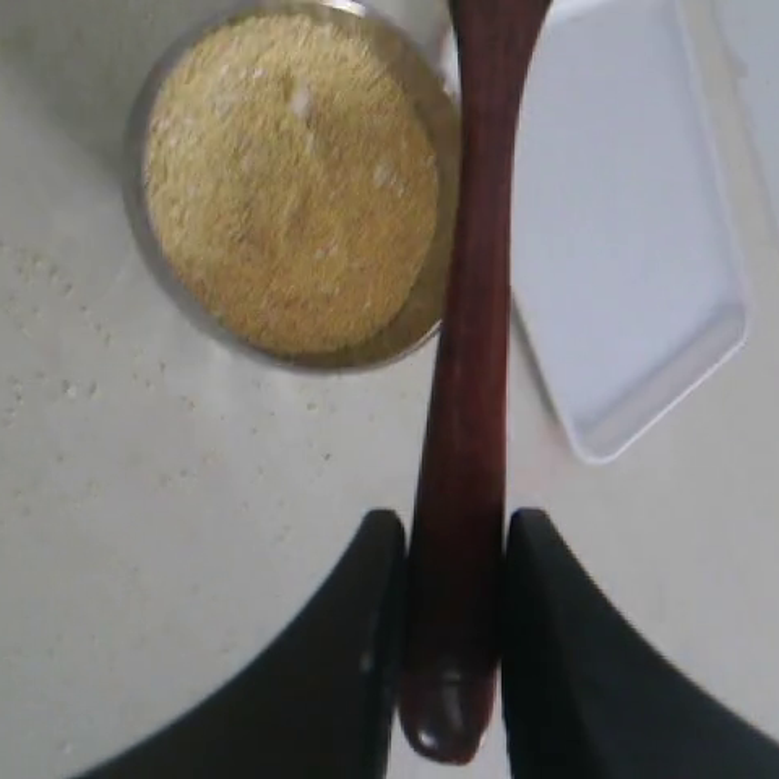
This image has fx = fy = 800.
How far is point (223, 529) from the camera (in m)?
0.334
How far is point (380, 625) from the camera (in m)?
0.084
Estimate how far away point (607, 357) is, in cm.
47.9
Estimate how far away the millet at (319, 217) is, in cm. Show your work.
True span ≈ 12.3 cm
Edge pixels: (193, 49), (394, 317)
Span in the image = √((394 − 193)² + (317 − 49)²) = 335 px
Depth = focal length × true span ÷ span in the image = 800 × 12.3 ÷ 335 = 29.4 cm
